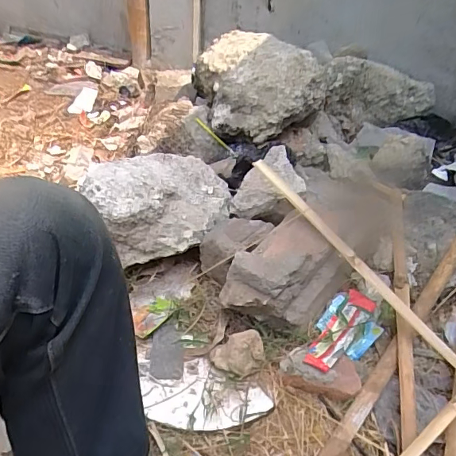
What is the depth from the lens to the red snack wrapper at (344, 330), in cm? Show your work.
Edges: (366, 296), (315, 368)
Physical size parallel to the image plane ≈ 16.7 cm
Apparent size = √((366 - 315)² + (368 - 296)²) = 88 px
Focal length ≈ 440 px
Depth = focal length × physical size / apparent size = 440 × 16.7 / 88 = 83.5 cm
